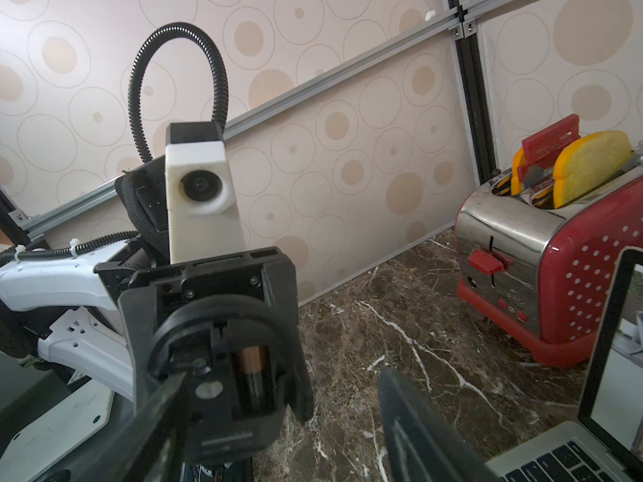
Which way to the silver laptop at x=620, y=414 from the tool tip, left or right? right
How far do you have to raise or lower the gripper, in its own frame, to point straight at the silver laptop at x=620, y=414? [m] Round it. down: 0.19
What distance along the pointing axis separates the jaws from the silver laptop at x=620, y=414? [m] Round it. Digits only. 0.11
